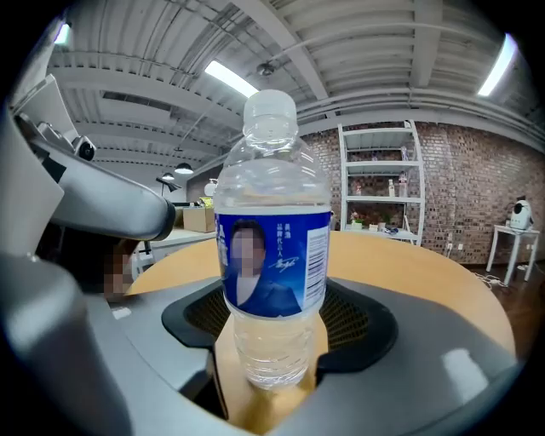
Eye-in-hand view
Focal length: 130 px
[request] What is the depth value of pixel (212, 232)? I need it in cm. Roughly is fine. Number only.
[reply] 69
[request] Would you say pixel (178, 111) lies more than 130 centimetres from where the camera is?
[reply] Yes
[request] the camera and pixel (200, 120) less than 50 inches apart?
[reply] No
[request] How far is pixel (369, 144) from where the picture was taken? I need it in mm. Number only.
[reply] 1526
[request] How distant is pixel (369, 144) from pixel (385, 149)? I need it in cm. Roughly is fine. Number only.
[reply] 32
